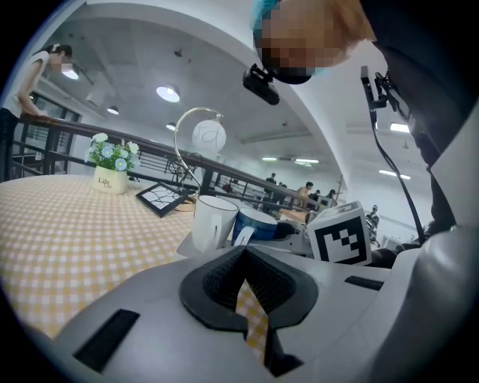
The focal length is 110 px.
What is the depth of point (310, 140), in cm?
337.6
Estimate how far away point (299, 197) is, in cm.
155.9
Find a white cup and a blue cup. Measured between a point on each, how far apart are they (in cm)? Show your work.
White cup: pixel (215, 215), depth ~ 16.5 cm
Blue cup: pixel (263, 224), depth ~ 17.6 cm
Difference across the image ~ 7.7 cm
Depth difference = 17.6 - 16.5 = 1.1 cm
Total distance = sqrt(difference across the image**2 + depth difference**2) = sqrt(7.7**2 + 1.1**2) = 7.8 cm
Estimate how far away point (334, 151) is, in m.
2.024
